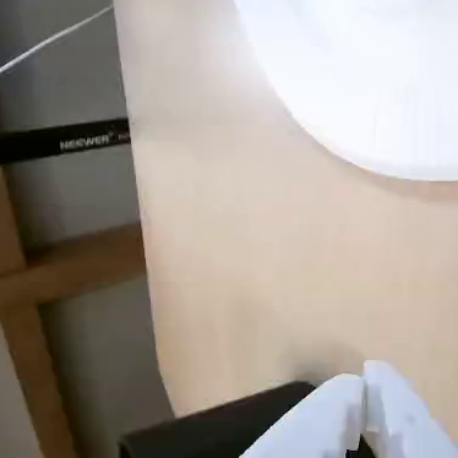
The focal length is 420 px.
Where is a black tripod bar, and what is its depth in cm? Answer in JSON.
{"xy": [12, 151], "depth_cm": 38.6}
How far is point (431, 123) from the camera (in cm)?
12.2
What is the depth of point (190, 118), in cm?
25.8
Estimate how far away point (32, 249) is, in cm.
78.9
